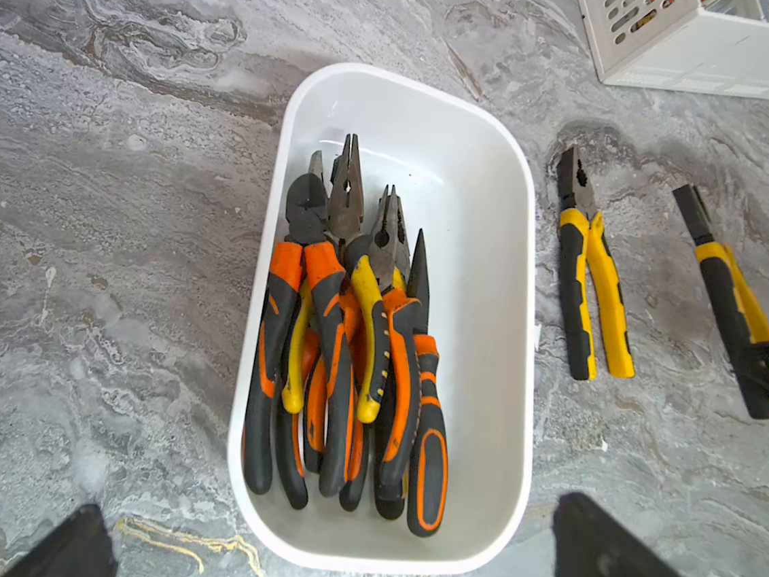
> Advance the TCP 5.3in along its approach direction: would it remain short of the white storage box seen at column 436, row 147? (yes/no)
Yes
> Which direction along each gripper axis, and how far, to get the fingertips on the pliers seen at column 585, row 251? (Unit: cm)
Right 19.9cm, down 7.0cm, forward 25.8cm
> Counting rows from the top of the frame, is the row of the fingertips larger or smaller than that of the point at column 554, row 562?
Smaller
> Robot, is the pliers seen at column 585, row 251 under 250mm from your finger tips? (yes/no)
No
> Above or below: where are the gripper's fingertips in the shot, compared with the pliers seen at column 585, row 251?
Below
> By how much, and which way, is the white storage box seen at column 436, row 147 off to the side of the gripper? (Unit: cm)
Right 7.1cm
